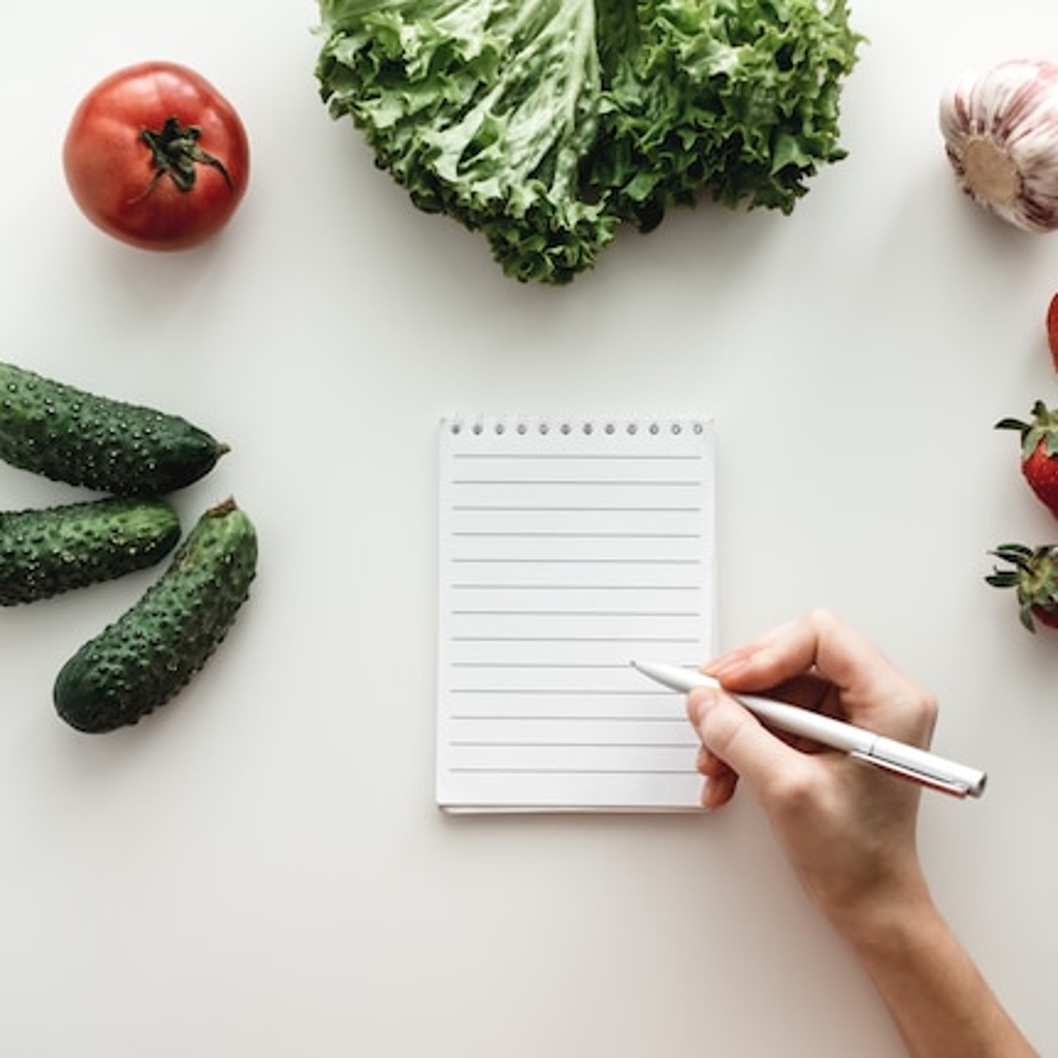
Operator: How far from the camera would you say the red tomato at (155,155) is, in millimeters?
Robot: Maybe 742 mm.
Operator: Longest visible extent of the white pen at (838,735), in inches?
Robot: It comes to about 5.1 in.
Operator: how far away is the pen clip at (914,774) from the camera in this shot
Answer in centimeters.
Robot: I'd estimate 68.9 cm.
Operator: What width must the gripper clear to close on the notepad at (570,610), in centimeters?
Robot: I'd put it at 10.6 cm.
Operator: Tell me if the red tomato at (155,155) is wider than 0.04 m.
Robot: yes
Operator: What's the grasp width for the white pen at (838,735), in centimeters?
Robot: Something like 0.9 cm.
